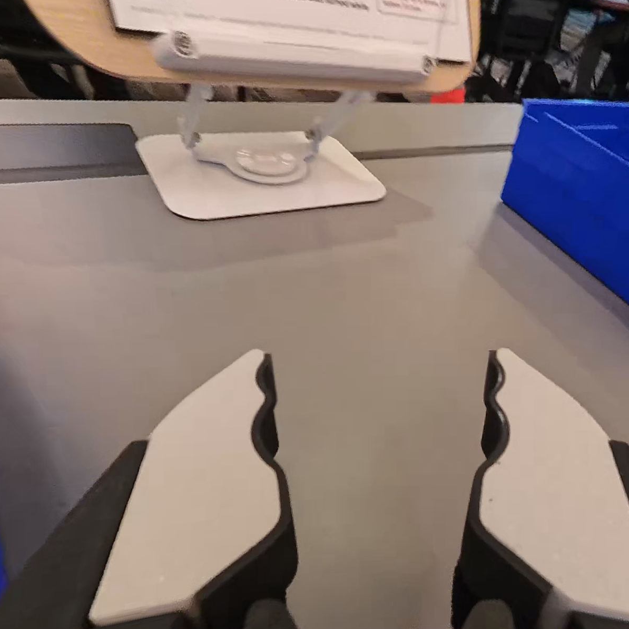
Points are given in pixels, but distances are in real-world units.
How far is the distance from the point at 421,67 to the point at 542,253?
0.695ft

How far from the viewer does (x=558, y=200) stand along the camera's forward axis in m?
0.432

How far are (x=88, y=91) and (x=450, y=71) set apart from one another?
2.102 metres

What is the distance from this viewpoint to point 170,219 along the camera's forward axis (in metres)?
0.412

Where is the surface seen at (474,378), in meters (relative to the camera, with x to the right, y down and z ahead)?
(0.119, 0.049, 0.293)

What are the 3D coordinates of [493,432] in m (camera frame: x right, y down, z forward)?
(0.042, 0.028, 0.091)

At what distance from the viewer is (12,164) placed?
0.454 meters

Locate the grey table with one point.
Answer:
(372, 293)

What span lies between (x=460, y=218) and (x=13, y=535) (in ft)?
1.474

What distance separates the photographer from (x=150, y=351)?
29.5 centimetres

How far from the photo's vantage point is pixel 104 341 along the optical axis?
0.979 feet

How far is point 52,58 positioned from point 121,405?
5.458 ft

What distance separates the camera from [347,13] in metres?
0.360

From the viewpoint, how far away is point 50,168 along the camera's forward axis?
1.498 ft

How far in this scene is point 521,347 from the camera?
321 mm

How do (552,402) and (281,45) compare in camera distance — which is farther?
(281,45)
